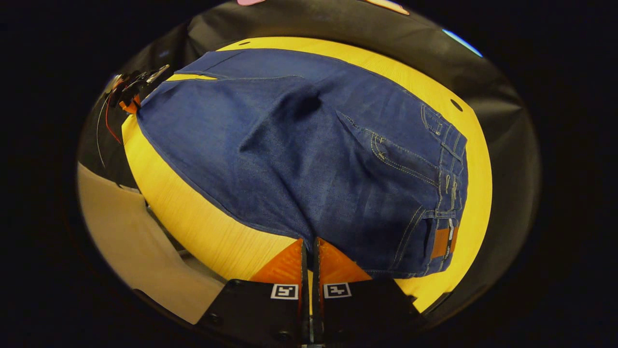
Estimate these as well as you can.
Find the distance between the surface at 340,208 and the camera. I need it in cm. 16.3cm.
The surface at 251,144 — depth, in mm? 174mm.
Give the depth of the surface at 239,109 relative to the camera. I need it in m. 0.198m.
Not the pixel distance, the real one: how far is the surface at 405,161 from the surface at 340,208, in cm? 11.4cm.
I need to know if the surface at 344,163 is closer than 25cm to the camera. Yes.
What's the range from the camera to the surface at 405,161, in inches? 7.1in.
